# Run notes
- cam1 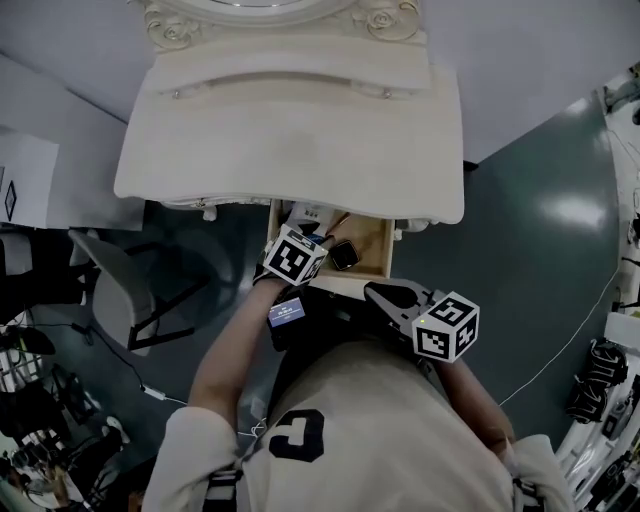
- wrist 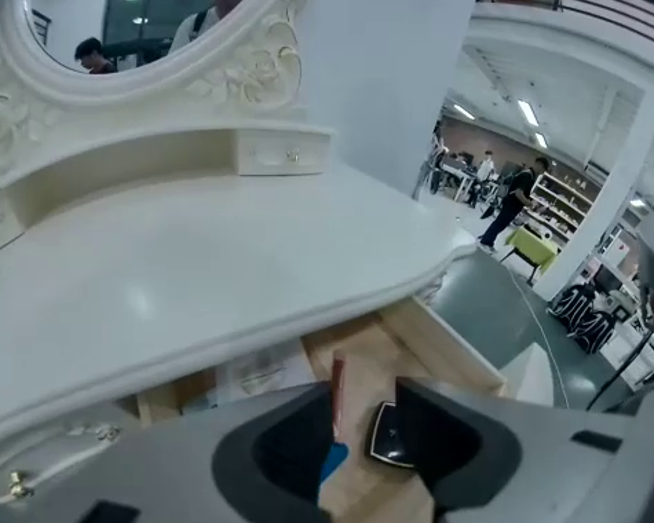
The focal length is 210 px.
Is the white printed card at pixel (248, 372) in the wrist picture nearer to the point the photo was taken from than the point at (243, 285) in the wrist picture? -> No
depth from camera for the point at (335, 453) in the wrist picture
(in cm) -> That's 16 centimetres.
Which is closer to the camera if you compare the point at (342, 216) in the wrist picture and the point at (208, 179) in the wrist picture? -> The point at (342, 216) in the wrist picture is closer to the camera.
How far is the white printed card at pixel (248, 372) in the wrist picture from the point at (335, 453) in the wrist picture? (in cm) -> Roughly 13 centimetres in a straight line.
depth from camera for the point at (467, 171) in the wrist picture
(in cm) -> Maybe 381 centimetres.
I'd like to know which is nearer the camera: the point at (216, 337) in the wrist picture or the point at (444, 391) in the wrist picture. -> The nearer one is the point at (444, 391) in the wrist picture.
